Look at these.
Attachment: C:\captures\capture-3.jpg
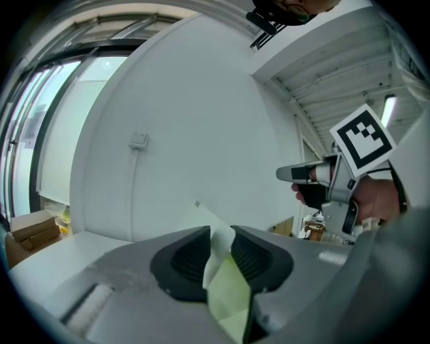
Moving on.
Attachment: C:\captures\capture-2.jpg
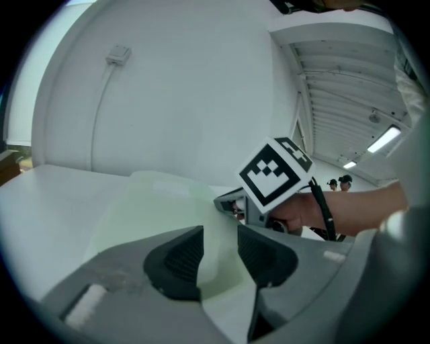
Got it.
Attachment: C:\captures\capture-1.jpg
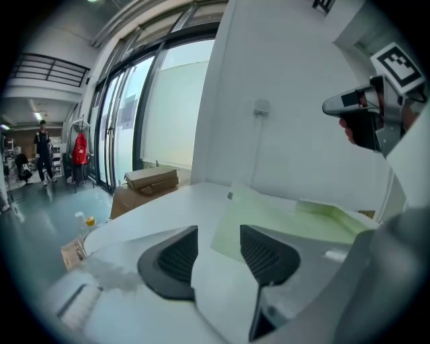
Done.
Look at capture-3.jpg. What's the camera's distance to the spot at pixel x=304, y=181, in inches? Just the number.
5.0
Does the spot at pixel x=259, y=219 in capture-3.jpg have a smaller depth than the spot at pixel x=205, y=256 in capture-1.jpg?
No
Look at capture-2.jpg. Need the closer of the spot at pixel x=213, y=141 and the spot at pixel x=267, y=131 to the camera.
spot at pixel x=213, y=141
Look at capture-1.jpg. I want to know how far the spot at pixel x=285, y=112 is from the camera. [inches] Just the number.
19.4
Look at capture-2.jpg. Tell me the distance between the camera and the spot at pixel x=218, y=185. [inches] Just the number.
30.2
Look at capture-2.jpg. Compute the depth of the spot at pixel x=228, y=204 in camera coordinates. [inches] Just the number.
7.1
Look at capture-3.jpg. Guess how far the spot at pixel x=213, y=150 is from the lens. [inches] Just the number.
25.2
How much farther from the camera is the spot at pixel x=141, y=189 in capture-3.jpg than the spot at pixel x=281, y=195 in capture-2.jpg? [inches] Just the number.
14.2
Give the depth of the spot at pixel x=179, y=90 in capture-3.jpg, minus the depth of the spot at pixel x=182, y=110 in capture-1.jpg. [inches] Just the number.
-13.9
